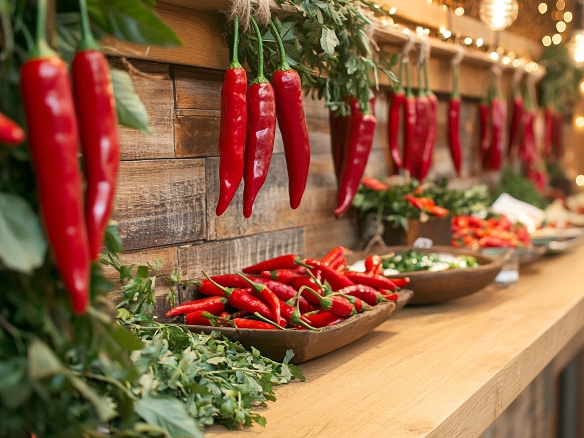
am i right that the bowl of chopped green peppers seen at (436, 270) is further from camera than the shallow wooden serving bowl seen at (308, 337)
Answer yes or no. Yes
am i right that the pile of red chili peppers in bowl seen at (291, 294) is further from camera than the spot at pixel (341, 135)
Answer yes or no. No
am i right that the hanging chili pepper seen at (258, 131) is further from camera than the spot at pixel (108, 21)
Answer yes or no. Yes
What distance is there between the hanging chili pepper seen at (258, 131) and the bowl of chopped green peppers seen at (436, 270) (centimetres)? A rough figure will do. It's about 36 centimetres.
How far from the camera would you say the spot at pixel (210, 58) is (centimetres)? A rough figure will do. 138 centimetres, roughly.
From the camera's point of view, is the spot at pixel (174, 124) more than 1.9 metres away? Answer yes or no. No
